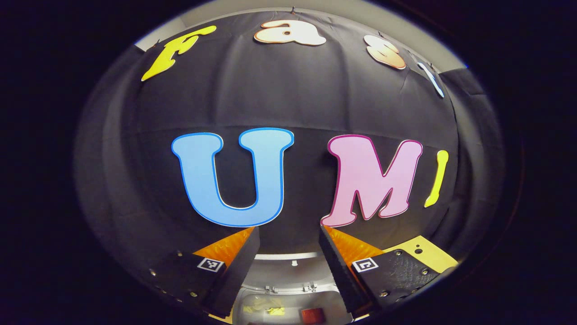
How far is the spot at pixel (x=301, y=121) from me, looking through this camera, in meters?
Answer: 0.315m.
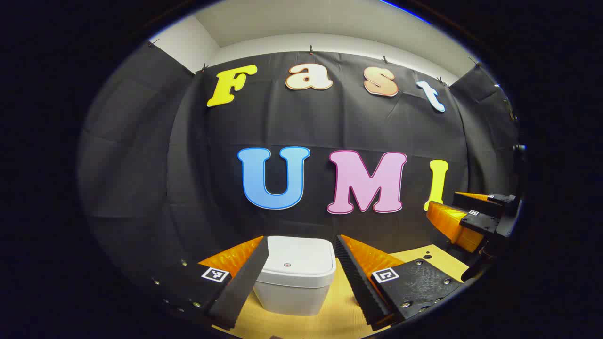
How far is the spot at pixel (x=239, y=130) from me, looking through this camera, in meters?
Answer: 0.634m.
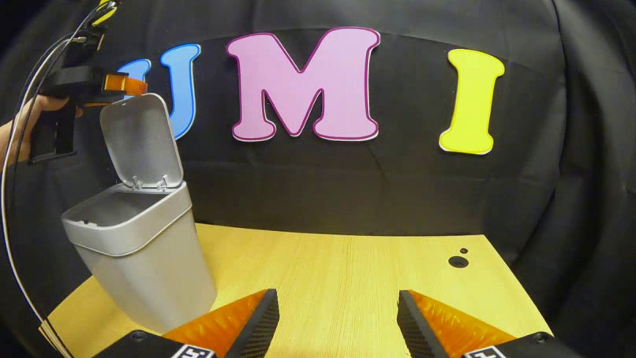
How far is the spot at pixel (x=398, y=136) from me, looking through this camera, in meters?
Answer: 0.548m.
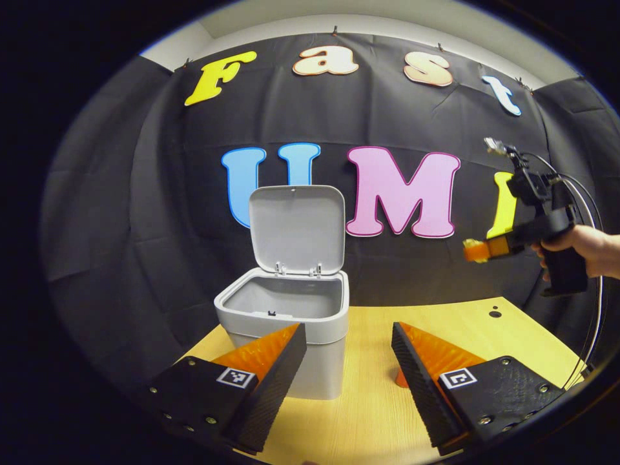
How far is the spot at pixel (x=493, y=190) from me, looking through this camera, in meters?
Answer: 0.485m.
